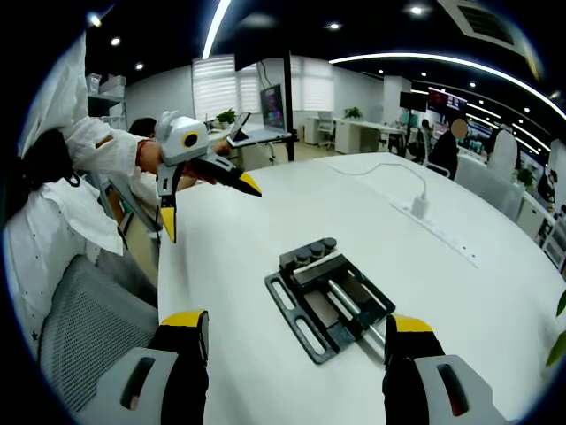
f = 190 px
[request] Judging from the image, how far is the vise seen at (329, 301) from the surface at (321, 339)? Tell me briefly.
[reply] Between the vise seen at (329, 301) and the surface at (321, 339), the distance is 0.05 metres.
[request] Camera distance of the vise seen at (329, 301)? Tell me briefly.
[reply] The vise seen at (329, 301) has a depth from the camera of 0.22 metres.
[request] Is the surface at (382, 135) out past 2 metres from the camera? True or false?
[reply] True
